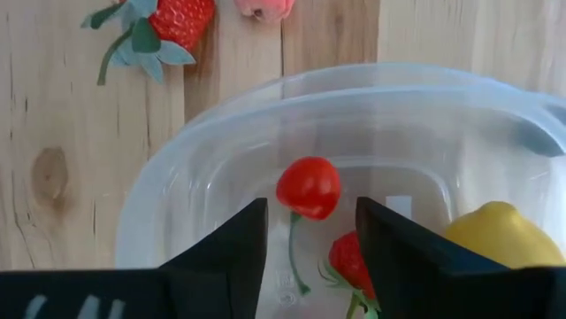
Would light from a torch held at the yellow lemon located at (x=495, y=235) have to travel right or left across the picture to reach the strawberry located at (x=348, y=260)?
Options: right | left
left

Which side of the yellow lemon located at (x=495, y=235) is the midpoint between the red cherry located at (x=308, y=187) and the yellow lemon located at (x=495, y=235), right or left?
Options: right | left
left

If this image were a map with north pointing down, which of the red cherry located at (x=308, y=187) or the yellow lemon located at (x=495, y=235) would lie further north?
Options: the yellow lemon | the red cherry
the yellow lemon

